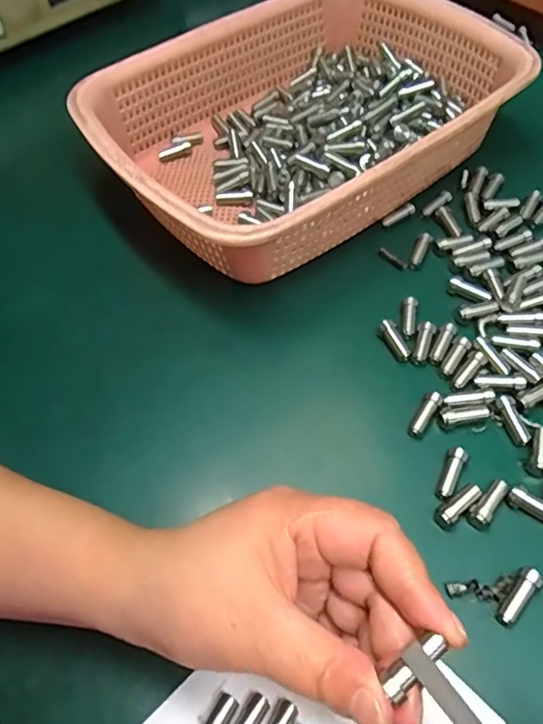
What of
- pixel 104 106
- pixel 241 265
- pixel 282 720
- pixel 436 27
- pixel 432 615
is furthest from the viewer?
pixel 436 27

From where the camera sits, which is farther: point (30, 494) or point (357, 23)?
point (357, 23)

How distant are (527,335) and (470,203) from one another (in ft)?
0.40

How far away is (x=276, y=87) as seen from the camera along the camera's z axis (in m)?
0.51

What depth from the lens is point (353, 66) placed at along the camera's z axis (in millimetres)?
480

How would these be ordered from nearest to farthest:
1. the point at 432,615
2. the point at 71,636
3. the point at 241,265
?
the point at 432,615 → the point at 71,636 → the point at 241,265

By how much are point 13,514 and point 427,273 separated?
28.5cm

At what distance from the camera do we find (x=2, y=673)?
0.26m

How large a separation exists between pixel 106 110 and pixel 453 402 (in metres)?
0.32

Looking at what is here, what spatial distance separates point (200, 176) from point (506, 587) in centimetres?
35.9

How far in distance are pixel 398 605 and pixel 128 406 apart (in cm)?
21.8

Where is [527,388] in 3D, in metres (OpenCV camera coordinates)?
(0.143, 0.015, 0.323)

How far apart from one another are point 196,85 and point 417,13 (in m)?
0.19

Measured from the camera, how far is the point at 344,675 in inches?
7.41

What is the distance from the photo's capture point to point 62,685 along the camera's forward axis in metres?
0.26

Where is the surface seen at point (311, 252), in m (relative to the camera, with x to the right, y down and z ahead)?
(0.026, -0.072, 0.375)

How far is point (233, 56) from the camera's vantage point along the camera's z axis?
1.525 feet

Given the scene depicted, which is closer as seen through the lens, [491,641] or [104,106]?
[491,641]

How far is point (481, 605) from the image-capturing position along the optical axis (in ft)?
0.88

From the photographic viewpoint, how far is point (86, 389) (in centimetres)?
36.5

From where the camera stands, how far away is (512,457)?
31.0cm

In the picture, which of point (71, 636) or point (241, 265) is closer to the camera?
point (71, 636)

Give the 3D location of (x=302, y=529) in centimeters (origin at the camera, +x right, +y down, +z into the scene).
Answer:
(1.1, 6.0, 20.8)
